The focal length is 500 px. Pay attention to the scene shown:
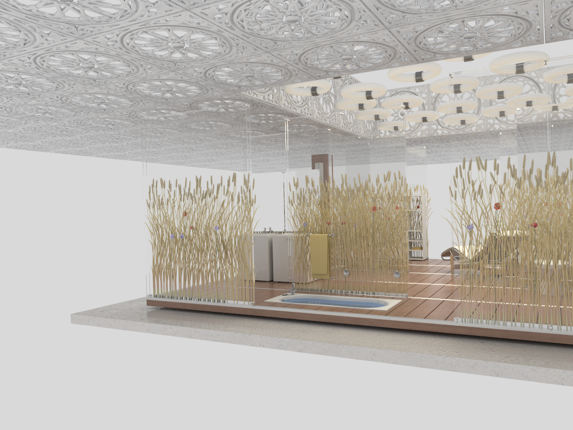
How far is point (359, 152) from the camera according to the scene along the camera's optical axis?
22.8 ft

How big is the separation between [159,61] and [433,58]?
2877 millimetres

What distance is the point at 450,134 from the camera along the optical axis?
5.18 metres

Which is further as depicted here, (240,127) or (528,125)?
(240,127)

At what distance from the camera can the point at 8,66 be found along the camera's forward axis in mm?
5177

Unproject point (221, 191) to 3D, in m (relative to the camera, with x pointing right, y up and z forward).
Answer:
(-0.85, 0.31, 6.56)

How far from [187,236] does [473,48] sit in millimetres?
4234

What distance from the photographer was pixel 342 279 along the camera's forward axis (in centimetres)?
713

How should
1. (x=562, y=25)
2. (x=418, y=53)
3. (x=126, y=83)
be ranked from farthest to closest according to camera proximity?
(x=126, y=83)
(x=418, y=53)
(x=562, y=25)

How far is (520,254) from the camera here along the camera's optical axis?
4.89 meters

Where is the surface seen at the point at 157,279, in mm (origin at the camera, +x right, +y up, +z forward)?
(-1851, -919, 7120)

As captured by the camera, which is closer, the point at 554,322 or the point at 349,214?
the point at 554,322

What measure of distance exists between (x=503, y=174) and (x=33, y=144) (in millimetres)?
9695

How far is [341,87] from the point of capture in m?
9.95

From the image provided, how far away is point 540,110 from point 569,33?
0.73 m

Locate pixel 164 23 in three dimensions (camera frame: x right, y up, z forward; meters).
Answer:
(-1.01, 1.58, 4.09)

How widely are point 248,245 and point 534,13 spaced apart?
398 centimetres

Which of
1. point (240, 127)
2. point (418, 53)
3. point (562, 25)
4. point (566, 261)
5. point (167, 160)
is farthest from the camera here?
point (167, 160)

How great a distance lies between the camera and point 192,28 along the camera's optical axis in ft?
13.9

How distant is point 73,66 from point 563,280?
538 centimetres

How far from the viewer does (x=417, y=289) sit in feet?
24.0

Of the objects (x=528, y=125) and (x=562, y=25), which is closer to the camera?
(x=562, y=25)

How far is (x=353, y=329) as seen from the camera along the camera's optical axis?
570 centimetres
